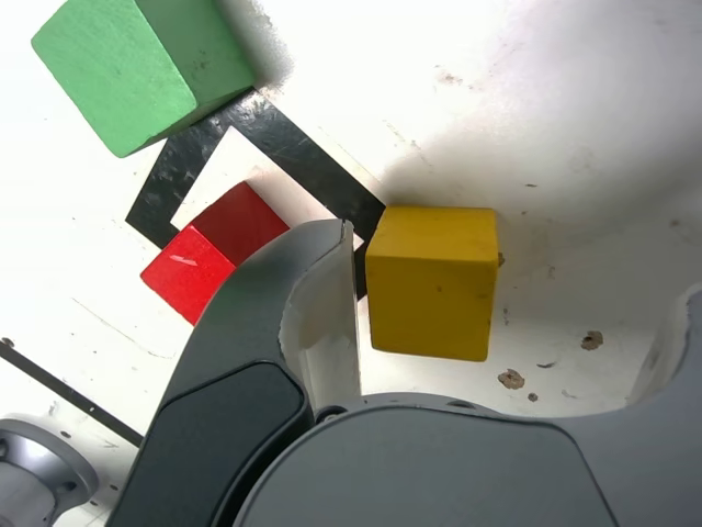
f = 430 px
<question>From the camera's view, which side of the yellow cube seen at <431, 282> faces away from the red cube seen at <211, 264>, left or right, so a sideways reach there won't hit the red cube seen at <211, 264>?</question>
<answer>Right</answer>
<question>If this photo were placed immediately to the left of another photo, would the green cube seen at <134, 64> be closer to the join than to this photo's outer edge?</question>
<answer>No</answer>
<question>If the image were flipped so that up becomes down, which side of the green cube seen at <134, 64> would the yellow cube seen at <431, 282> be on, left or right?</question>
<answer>Right</answer>
